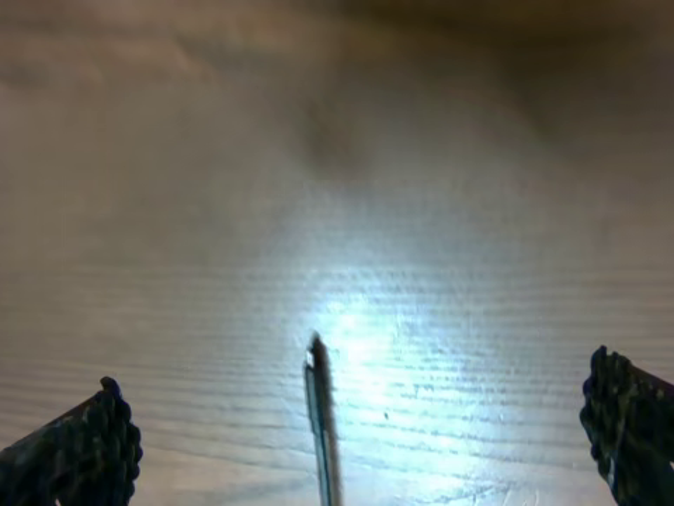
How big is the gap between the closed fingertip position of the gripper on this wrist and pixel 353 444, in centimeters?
11.8

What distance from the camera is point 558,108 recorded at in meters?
0.153

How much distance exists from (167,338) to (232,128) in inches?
3.83

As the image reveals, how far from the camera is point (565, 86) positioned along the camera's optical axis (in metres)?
0.151

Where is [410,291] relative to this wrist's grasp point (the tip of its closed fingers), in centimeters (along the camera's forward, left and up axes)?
(8.4, -2.8, 1.9)

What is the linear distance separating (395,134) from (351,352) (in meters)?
0.089

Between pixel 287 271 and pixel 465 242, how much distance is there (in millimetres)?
71

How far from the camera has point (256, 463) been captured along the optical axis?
0.699 feet

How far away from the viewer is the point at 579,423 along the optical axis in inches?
3.44

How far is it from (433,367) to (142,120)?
0.502 ft

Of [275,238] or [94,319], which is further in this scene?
[94,319]

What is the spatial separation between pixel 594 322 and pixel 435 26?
0.123 metres

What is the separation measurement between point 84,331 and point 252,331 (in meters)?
0.082

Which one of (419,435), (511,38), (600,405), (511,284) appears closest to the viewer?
(600,405)

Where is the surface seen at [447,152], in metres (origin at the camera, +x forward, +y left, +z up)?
(0.163, -0.040, 0.036)

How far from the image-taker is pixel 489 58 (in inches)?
6.04

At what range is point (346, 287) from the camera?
0.602 feet

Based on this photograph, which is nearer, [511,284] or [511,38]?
[511,38]

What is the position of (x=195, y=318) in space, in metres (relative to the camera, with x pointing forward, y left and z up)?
(0.199, 0.061, -0.028)

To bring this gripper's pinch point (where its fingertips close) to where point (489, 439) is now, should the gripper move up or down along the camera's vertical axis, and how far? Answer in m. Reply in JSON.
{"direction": "down", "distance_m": 0.043}

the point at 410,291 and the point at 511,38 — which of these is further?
the point at 410,291

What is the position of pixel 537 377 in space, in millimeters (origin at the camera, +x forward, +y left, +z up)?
(179, -79, -49)

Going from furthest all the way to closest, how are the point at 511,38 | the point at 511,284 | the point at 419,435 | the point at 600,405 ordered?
the point at 419,435 → the point at 511,284 → the point at 511,38 → the point at 600,405

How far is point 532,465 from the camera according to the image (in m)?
0.189

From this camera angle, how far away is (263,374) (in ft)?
0.657

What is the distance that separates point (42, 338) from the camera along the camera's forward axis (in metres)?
0.217

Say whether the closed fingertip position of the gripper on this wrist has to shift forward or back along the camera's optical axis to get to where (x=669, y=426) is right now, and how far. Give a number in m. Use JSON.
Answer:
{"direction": "back", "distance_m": 0.026}
